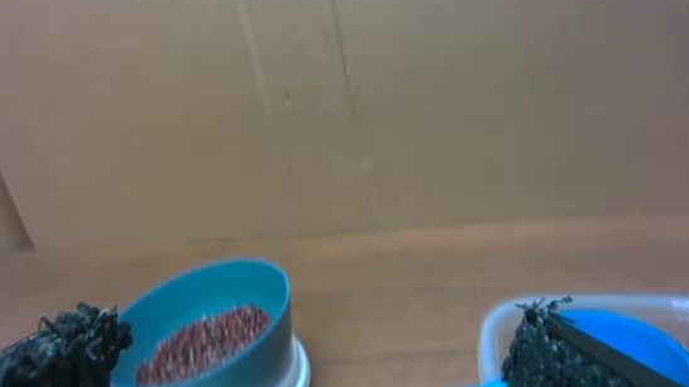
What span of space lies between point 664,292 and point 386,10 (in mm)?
429

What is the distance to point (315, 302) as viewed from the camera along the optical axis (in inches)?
19.84

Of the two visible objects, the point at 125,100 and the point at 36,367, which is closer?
the point at 36,367

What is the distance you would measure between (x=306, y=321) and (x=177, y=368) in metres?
0.157

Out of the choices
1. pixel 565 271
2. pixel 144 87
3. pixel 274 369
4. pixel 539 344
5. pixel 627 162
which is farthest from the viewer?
pixel 144 87

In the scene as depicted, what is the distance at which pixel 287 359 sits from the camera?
13.55 inches

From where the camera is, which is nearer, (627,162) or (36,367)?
(36,367)

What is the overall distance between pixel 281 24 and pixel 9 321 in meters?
0.621

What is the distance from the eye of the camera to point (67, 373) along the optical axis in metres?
0.075

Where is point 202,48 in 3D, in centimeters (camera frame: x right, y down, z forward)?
(-21.9, -22.3, 61.1)

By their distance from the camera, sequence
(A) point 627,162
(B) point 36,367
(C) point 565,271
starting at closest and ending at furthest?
(B) point 36,367 → (C) point 565,271 → (A) point 627,162

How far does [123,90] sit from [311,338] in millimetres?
533

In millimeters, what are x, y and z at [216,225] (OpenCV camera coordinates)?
(-232, 58, 733)

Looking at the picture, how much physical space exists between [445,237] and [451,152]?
12.0 cm

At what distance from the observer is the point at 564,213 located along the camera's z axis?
0.567 meters

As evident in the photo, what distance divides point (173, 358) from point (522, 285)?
1.192 feet

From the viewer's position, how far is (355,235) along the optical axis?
0.653 metres

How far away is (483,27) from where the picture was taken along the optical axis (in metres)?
0.507

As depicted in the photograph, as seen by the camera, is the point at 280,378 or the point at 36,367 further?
the point at 280,378

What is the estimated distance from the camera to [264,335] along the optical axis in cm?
30.0

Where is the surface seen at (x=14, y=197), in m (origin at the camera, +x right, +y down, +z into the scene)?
(-0.733, 0.011, 0.859)

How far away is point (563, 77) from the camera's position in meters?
0.507

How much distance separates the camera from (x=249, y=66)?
0.603 m
